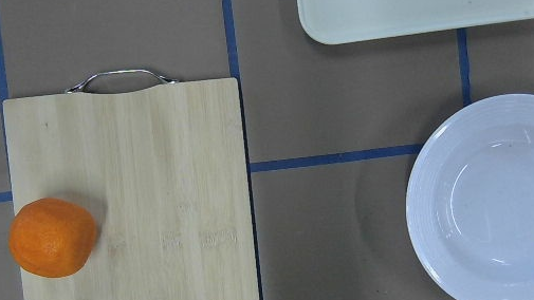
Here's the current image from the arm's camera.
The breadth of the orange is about seven centimetres.
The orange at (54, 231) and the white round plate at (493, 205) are forty-four centimetres apart.
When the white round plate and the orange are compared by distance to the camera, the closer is the orange.
